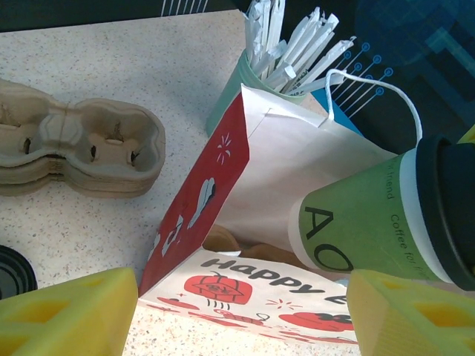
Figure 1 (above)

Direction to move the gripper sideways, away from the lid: left.
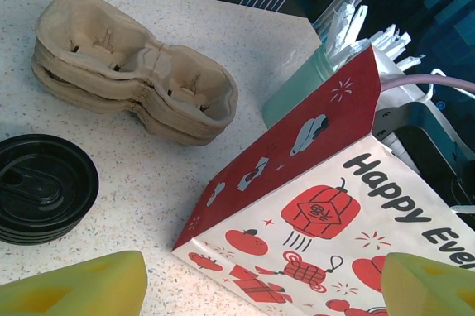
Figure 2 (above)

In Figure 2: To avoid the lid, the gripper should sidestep right.
